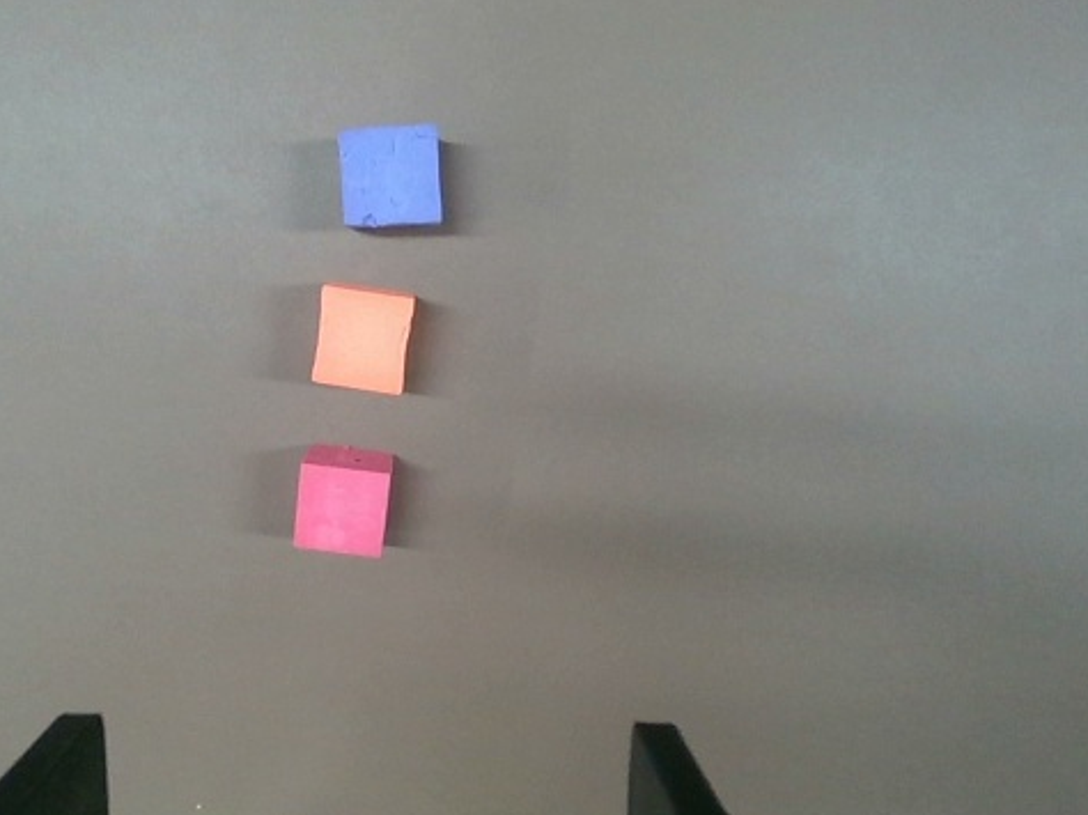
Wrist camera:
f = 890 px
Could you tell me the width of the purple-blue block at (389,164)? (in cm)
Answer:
6.0 cm.
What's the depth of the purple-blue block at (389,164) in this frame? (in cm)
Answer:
55.1 cm.
